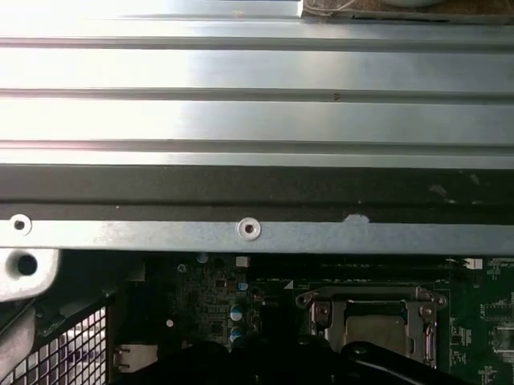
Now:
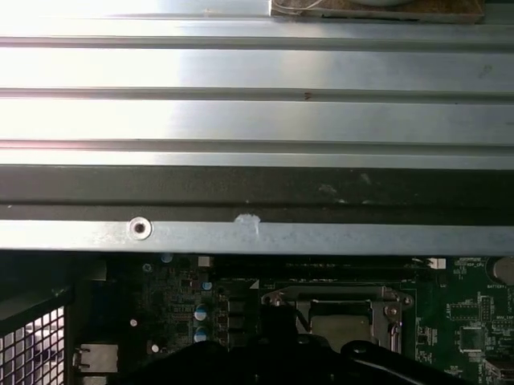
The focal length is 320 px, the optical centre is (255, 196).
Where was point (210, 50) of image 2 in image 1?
[241, 50]
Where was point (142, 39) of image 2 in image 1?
[172, 39]
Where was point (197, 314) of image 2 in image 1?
[232, 314]
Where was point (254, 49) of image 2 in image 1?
[285, 50]
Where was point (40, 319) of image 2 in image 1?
[87, 320]
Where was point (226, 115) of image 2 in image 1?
[257, 115]
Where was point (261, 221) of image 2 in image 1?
[372, 222]
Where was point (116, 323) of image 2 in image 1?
[151, 324]
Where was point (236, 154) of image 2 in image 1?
[267, 154]
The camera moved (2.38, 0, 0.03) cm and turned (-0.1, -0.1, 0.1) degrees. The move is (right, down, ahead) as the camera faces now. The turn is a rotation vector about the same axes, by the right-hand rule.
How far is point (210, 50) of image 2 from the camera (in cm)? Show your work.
Same point in image 1: (241, 50)
Lens distortion: small
With the camera's turn undone = (241, 50) rotated by (0.1, 0.1, -0.1) degrees = (241, 49)
Disparity in x = 241 - 210 = 31 px
Pixels from centre = 241 - 255 = -14 px
Depth = (focal length * move right - pixels from centre * move ahead) / disparity = (320 * 2.38 - (-14) * 0.03) / 31 = (761.6 - (-0.42)) / 31 = 762.02 / 31 = 24.6 cm
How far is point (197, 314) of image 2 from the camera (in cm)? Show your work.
Same point in image 1: (232, 314)
Lens distortion: small
With the camera's turn undone = (232, 314) rotated by (0.1, 0.1, -0.1) degrees = (233, 313)
Disparity in x = 233 - 197 = 36 px
Pixels from centre = 233 - 255 = -22 px
Depth = (focal length * move right - pixels from centre * move ahead) / disparity = (320 * 2.38 - (-22) * 0.03) / 36 = (761.6 - (-0.66)) / 36 = 762.26 / 36 = 21.2 cm
